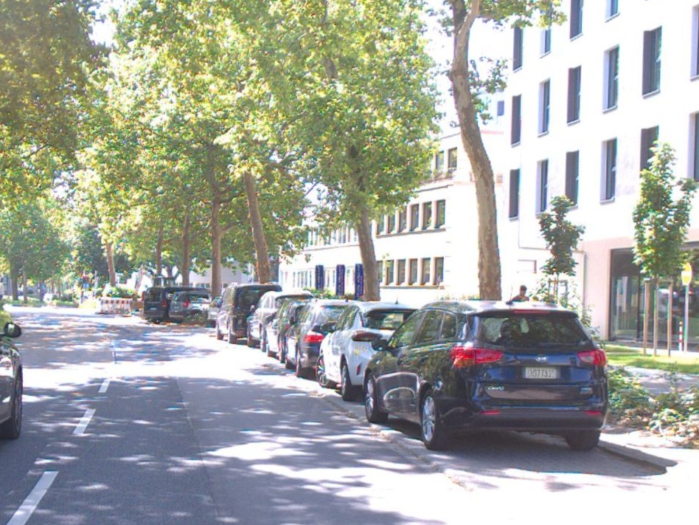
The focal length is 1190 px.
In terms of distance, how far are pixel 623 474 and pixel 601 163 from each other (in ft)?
112

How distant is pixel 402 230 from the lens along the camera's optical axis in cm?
6831

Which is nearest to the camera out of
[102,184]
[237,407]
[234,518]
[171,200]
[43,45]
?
[234,518]

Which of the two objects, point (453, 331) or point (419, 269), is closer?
point (453, 331)

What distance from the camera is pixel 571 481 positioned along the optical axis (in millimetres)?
9810

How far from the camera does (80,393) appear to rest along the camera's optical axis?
18371 mm

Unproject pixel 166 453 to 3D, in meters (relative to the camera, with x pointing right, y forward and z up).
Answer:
(-1.77, 11.41, -1.77)

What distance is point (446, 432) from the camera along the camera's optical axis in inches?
478

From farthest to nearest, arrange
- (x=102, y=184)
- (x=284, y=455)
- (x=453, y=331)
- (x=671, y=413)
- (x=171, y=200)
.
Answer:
(x=171, y=200) → (x=102, y=184) → (x=671, y=413) → (x=453, y=331) → (x=284, y=455)

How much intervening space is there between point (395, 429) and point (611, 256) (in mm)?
37905

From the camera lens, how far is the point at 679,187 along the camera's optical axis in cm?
3134

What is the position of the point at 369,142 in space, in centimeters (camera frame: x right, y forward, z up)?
(51, 3280, 311)

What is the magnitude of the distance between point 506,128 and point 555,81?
19.1 feet

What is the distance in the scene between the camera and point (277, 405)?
16714 millimetres

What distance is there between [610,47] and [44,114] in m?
28.0

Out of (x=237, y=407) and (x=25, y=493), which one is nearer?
(x=25, y=493)

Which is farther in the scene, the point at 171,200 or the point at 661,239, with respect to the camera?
the point at 171,200

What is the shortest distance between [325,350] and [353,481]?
10.6 metres

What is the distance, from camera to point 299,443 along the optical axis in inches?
490

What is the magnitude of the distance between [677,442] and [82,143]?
53882 mm

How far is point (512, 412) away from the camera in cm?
1162

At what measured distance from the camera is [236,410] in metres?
15.8

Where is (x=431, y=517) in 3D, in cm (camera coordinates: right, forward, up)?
(56, 818, -166)
